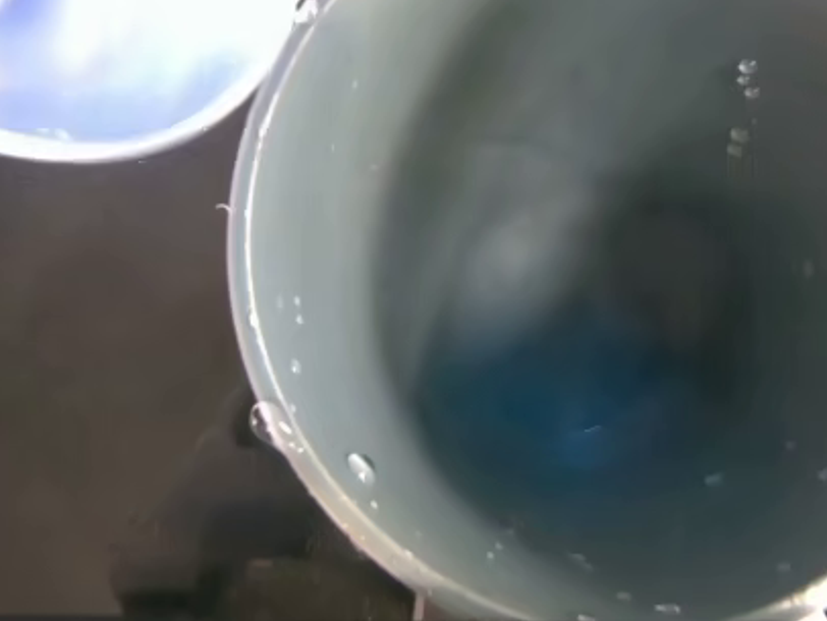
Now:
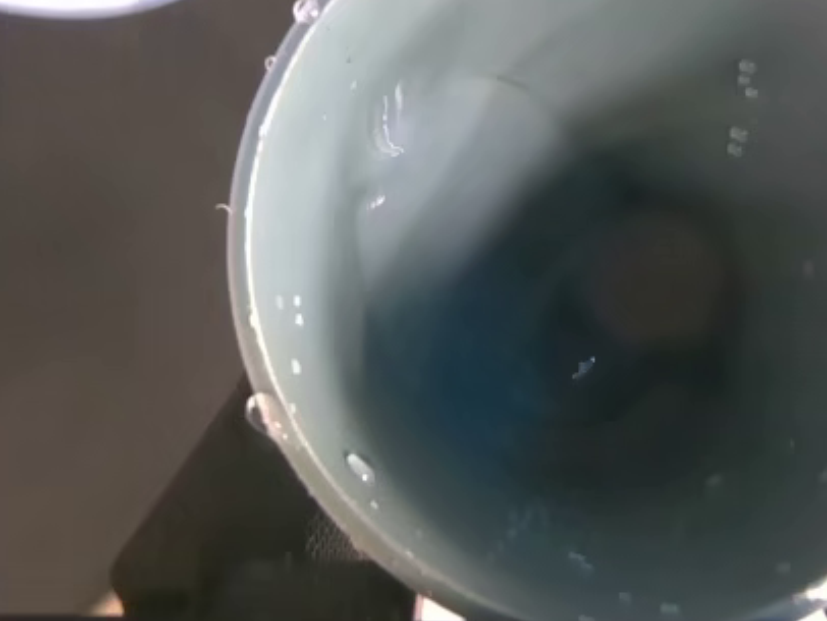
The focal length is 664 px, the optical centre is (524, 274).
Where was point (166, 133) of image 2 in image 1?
hidden
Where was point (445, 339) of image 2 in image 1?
[498, 362]
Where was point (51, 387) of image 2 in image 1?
hidden
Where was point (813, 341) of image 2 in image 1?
on the gripper
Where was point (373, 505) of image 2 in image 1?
on the gripper
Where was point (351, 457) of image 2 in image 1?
on the gripper
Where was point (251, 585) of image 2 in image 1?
on the gripper
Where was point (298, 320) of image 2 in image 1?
on the gripper
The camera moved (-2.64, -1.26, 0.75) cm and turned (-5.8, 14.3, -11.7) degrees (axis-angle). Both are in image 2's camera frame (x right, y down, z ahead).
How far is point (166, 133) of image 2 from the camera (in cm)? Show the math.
In image 1: hidden, so can't triangulate
Estimated depth ≈ 20.9 cm
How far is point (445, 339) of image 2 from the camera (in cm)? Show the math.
In image 1: (498, 362)
Lens distortion: small
Without the rotation = (498, 362) rotated by (5.8, -14.3, 11.7) degrees = (317, 272)
Shift in x = 317 - 445 = -128 px
Pixels from centre = 317 - 524 = -207 px
Depth = (focal length · move right - pixels from centre · move ahead) / shift = (664 · (-2.64) - (-207) · 0.75) / (-128) = (-1752.96 - (-155.25)) / (-128) = -1597.71 / (-128) = 12.5 cm
